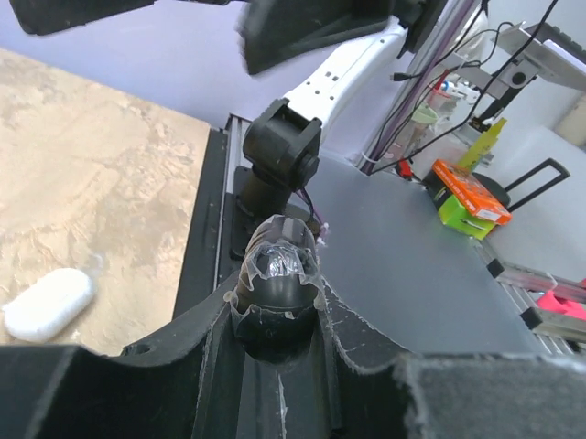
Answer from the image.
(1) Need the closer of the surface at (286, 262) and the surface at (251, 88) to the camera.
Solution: surface at (286, 262)
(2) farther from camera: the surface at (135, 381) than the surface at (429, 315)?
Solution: no
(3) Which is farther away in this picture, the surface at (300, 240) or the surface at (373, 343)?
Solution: surface at (300, 240)
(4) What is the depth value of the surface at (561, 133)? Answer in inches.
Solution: 92.3
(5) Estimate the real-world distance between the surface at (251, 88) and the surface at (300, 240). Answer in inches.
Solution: 24.6
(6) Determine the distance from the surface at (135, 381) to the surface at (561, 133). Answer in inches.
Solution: 116.7
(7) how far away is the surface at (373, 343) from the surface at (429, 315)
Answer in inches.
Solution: 17.8
